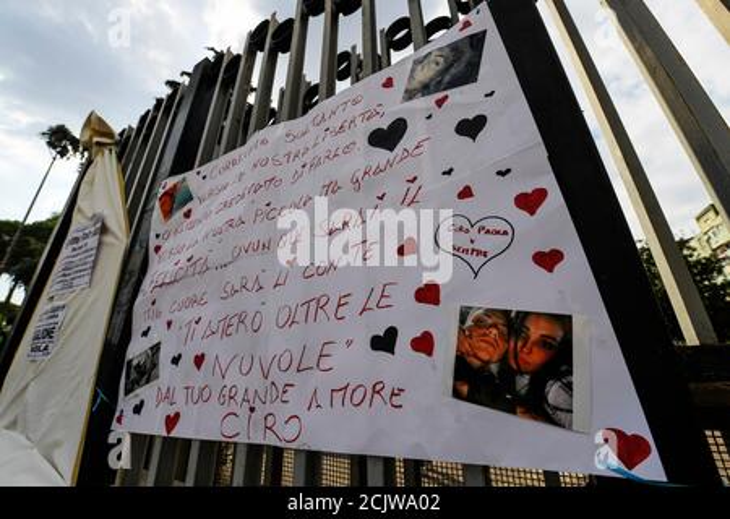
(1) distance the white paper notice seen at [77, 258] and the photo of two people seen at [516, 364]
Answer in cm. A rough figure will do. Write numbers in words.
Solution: One hundred forty-four centimetres.
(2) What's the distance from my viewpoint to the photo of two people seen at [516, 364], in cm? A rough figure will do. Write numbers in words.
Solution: Fifty-four centimetres.
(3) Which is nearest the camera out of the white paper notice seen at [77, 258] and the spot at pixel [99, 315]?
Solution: The spot at pixel [99, 315].
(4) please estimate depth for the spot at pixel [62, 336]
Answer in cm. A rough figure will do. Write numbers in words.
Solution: One hundred twenty centimetres.
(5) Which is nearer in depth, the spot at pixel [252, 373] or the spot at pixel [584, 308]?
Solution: The spot at pixel [584, 308].
